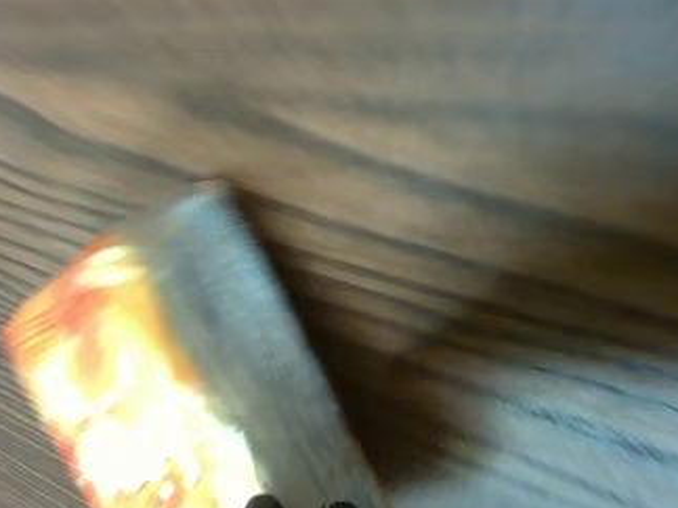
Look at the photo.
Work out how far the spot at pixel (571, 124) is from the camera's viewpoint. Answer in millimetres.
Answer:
82 millimetres from the camera.
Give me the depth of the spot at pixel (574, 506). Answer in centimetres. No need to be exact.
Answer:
Roughly 10 centimetres from the viewpoint.
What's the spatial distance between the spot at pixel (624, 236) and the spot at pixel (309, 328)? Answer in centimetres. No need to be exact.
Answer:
I'd say 5 centimetres.
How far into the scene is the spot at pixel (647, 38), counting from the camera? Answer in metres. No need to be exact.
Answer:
It's 0.07 metres away.
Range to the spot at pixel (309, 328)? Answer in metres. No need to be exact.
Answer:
0.12 metres or so.
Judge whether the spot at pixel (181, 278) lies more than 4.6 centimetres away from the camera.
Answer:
yes
